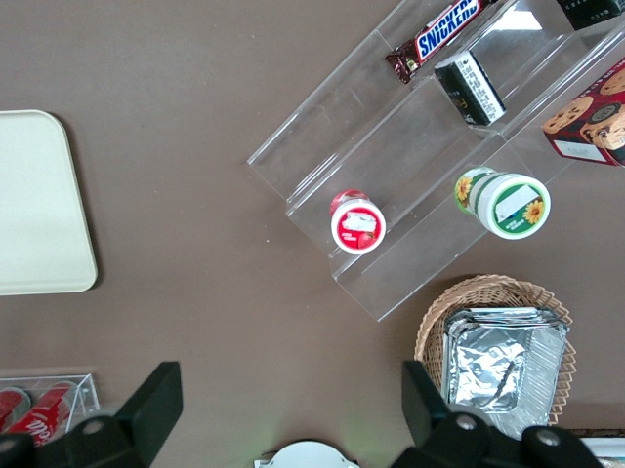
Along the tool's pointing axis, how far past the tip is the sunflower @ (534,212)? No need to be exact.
About 0.17 meters.
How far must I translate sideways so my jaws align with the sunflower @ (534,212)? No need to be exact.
It's 0.19 meters to the right.
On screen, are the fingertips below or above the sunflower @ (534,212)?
In the picture, the fingertips are below the sunflower @ (534,212).
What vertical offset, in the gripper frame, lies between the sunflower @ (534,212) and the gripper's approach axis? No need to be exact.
It's 0.05 meters up.
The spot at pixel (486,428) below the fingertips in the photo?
Yes.
